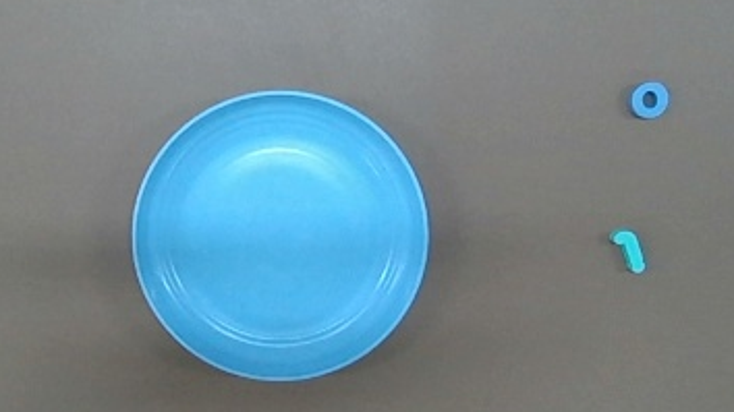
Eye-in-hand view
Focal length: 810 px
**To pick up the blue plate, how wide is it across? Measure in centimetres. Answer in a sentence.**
It measures about 19.7 cm.

